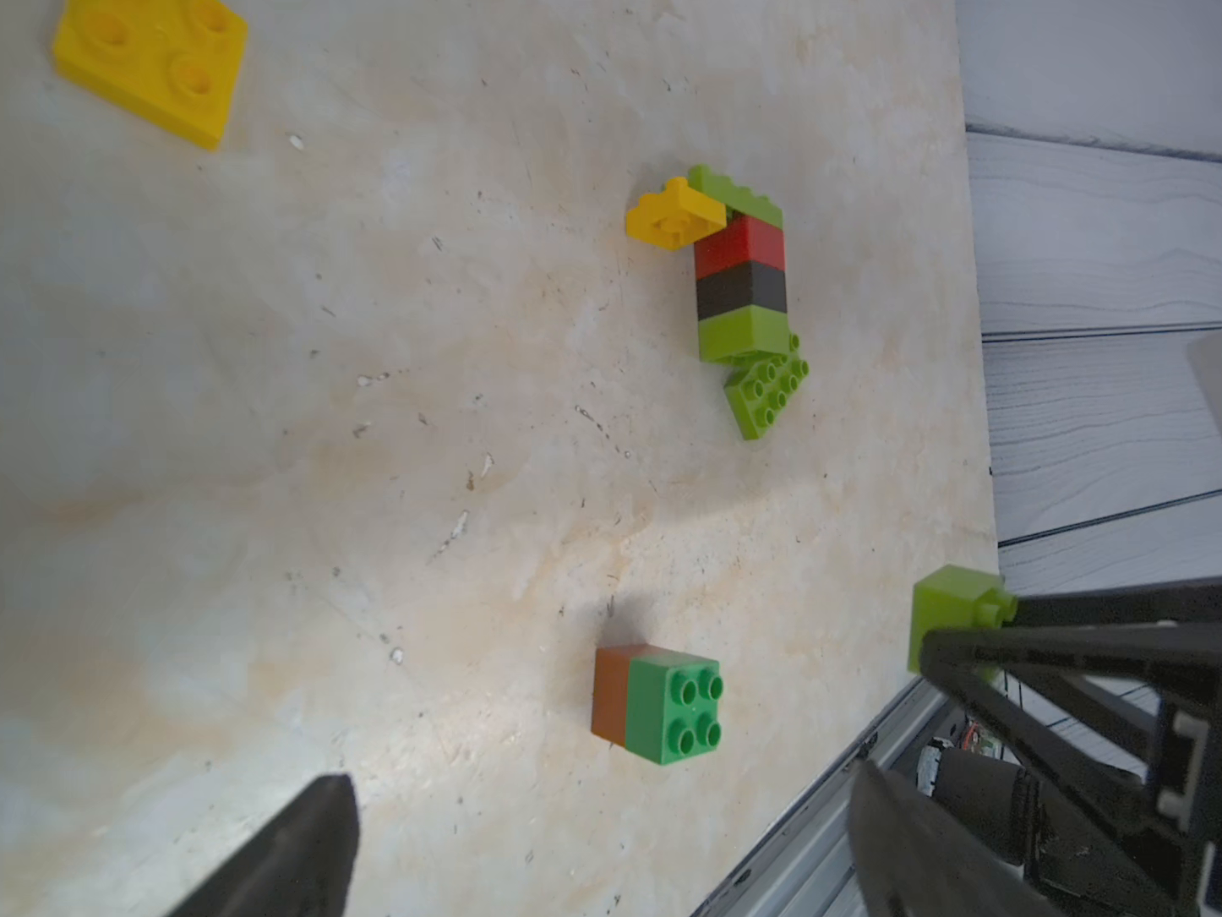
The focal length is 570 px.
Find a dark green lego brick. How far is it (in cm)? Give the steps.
Pixel: (676, 687)
Edges: (627, 704), (717, 710)
Size in pixels = √((717 - 627)² + (710 - 704)²) = 90 px
Real size ≈ 3.4 cm
Depth = focal length · real size / size in pixels = 570 · 3.4 / 90 = 21.5 cm
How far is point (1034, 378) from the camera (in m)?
0.595
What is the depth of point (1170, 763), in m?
0.137
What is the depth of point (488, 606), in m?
0.197
